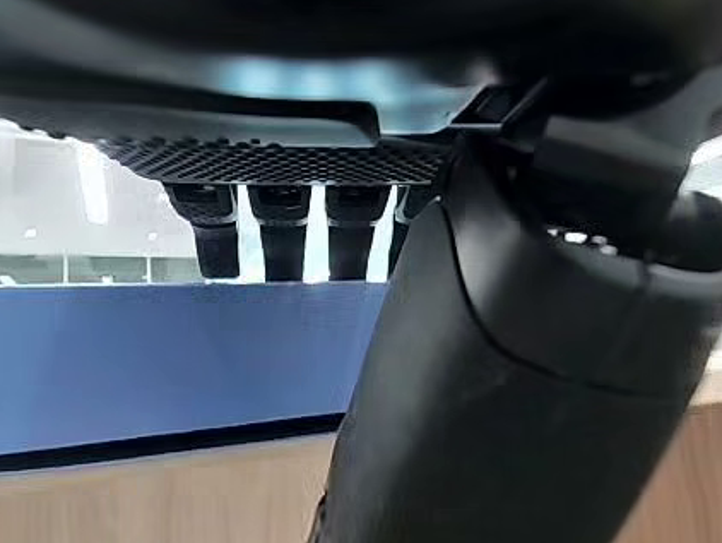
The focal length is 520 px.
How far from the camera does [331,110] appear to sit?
0.06m

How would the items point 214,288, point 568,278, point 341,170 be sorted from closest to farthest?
1. point 568,278
2. point 341,170
3. point 214,288

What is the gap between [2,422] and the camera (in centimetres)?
9.6

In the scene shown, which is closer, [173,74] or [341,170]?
[173,74]

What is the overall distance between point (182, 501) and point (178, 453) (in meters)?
0.37

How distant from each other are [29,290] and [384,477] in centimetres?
7.8

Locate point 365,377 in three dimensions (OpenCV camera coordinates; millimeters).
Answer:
(0, 14, 70)

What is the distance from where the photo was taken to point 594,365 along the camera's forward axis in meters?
0.05

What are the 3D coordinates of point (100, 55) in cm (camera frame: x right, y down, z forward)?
(-2.7, -2.3, 5.3)

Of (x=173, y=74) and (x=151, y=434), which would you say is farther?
(x=151, y=434)

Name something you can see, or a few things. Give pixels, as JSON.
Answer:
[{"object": "folder", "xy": [12, 379]}]

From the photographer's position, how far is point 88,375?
0.329ft

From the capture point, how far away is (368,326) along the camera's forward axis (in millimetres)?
123

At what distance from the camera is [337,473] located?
76 millimetres

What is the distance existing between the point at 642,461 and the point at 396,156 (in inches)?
2.08

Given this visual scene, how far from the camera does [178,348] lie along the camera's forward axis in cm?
10.7

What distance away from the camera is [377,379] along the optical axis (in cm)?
6.7

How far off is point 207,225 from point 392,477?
9.5cm
